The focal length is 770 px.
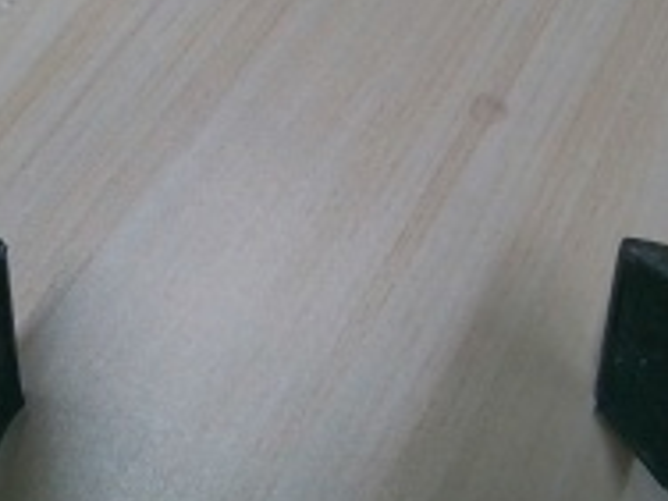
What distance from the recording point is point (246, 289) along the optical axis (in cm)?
11.0

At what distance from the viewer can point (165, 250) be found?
0.112 metres

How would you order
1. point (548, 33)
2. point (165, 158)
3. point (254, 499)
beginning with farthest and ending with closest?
point (548, 33), point (165, 158), point (254, 499)

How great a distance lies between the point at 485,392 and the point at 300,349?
2.5 centimetres

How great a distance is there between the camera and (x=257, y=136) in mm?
123

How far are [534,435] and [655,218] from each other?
41mm

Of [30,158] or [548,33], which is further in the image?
[548,33]

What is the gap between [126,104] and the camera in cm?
12.3

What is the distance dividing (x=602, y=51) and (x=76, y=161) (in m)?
0.092

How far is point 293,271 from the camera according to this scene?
11.3cm

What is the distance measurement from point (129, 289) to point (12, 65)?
0.047m

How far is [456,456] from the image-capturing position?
103 millimetres

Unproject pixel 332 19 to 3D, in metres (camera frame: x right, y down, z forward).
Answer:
(-0.001, -0.041, 0.137)

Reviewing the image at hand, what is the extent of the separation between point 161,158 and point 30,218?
0.073 feet

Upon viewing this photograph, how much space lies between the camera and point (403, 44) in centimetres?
13.6

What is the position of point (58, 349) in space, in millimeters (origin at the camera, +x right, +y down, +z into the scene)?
(-38, 14, 103)

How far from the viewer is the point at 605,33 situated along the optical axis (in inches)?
5.58

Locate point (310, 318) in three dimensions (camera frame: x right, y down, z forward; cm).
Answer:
(-0.4, 0.9, 11.0)

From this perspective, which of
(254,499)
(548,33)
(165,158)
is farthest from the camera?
(548,33)

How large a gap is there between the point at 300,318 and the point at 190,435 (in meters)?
0.022

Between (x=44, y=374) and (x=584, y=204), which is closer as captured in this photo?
(x=44, y=374)

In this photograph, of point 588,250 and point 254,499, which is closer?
point 254,499

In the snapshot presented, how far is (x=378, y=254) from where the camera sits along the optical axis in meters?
0.116
